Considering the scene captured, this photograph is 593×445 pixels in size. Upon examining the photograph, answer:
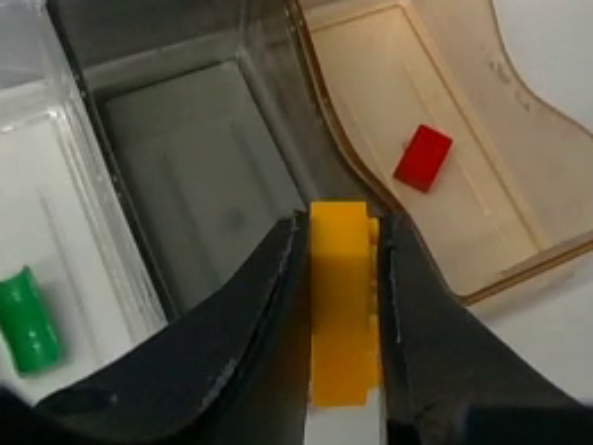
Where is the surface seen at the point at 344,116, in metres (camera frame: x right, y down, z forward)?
(0.021, -0.045, 0.377)

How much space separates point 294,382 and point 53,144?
26.9 cm

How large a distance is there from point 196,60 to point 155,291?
12.9 cm

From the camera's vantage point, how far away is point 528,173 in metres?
0.360

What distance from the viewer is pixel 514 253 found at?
1.174 feet

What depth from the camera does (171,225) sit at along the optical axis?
351mm

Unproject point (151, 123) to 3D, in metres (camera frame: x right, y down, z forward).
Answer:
(-0.059, -0.041, 0.367)

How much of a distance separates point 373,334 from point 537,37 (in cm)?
29.7

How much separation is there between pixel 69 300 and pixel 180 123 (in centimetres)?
8.3

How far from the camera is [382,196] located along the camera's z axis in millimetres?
302

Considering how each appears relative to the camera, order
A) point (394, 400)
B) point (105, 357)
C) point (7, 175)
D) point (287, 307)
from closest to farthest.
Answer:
point (394, 400)
point (287, 307)
point (105, 357)
point (7, 175)

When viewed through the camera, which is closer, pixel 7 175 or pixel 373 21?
pixel 7 175

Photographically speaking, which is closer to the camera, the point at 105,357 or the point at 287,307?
the point at 287,307

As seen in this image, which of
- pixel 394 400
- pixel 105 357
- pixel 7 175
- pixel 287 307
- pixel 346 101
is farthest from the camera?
pixel 346 101

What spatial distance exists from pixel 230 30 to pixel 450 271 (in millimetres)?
136

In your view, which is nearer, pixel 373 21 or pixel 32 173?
pixel 32 173

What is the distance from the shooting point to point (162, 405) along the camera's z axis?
0.076m

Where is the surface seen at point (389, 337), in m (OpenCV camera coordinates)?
(0.010, 0.012, 0.096)

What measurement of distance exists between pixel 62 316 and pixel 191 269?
0.161 ft

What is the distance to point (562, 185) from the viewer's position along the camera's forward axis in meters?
0.339

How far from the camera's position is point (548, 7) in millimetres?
409

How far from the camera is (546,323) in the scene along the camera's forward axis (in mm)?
348

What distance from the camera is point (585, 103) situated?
0.391 m
